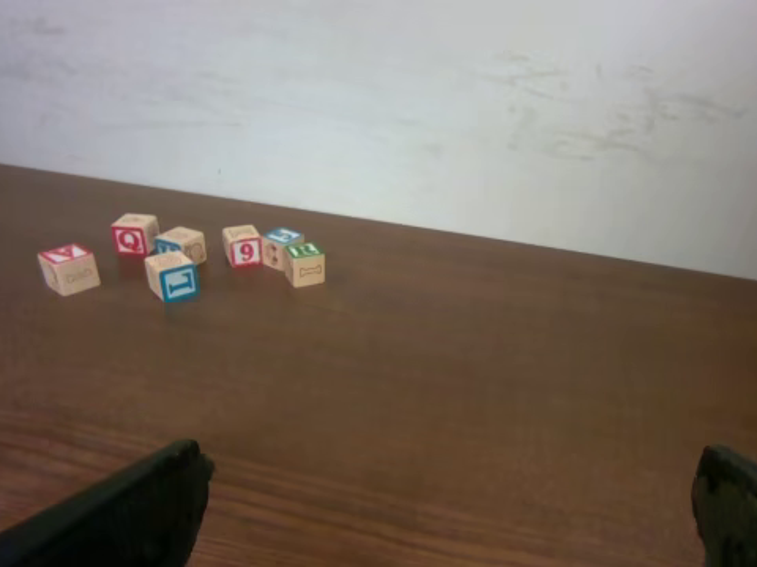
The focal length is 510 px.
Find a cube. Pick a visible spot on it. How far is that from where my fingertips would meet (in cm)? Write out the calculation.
Where the fingertips would meet: at (447, 469), depth ≈ 9.5 cm
Cube: at (68, 266), depth ≈ 42.0 cm
Forward = object depth − fingertip depth = 42.0 − 9.5 = 32.5 cm
Right of the fingertips ≈ -31.4 cm
Down from the fingertips ≈ -4.7 cm
Total distance = √(forward² + right² + down²) = √(32.5² + (-31.4)² + (-4.7)²) = 45.4 cm
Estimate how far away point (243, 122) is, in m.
0.604
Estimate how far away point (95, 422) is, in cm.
31.4
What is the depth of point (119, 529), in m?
0.070
